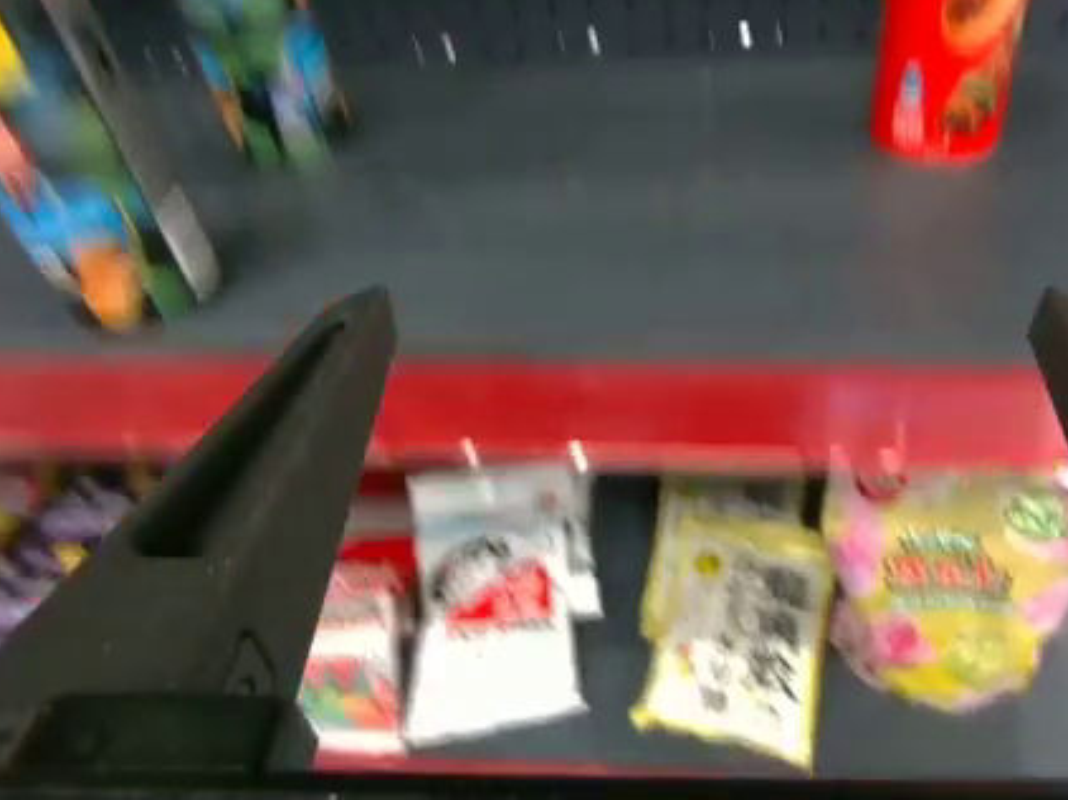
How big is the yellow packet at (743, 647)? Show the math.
True size ≈ 19.0 cm
Edge pixels: (721, 740), (773, 523)
Apparent size = √((773 - 721)² + (740 - 523)²) = 223 px
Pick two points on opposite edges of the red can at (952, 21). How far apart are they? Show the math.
True size ≈ 6.0 cm
Edge pixels: (884, 14), (1020, 28)
Apparent size = √((1020 - 884)² + (28 - 14)²) = 137 px
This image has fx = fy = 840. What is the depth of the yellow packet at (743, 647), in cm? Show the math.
Depth = focal length × true size / apparent size = 840 × 19.0 / 223 = 71.6 cm
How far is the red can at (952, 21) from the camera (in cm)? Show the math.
Depth = focal length × true size / apparent size = 840 × 6.0 / 137 = 36.8 cm
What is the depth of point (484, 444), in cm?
33.4
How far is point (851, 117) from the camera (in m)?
0.476
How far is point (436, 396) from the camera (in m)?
0.329
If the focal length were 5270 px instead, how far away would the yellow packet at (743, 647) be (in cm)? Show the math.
Depth = focal length × true size / apparent size = 5270 × 19.0 / 223 = 449.0 cm
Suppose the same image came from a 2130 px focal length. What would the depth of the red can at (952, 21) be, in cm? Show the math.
Depth = focal length × true size / apparent size = 2130 × 6.0 / 137 = 93.3 cm
